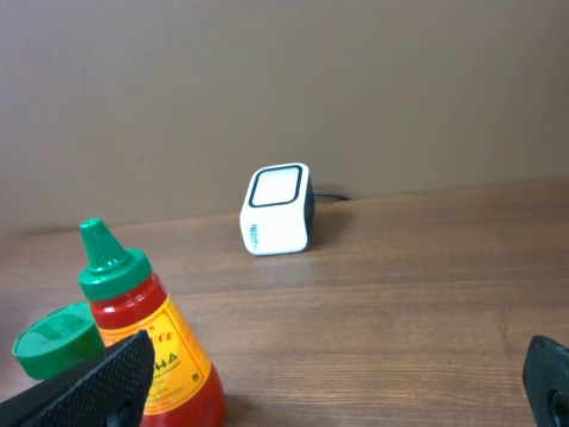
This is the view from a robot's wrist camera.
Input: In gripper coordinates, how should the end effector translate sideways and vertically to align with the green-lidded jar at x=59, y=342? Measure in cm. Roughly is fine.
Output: left 22 cm, down 14 cm
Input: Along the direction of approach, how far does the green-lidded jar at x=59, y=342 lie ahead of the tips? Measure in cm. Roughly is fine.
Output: 15 cm
